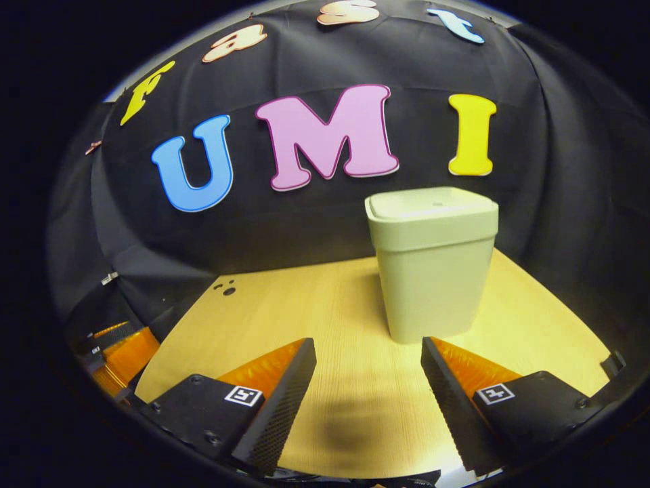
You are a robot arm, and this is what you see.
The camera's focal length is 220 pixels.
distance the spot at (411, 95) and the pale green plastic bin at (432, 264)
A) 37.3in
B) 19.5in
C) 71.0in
B
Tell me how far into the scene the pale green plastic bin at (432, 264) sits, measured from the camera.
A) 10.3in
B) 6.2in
A
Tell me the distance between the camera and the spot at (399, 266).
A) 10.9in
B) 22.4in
A
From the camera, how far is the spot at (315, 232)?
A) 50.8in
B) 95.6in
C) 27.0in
C
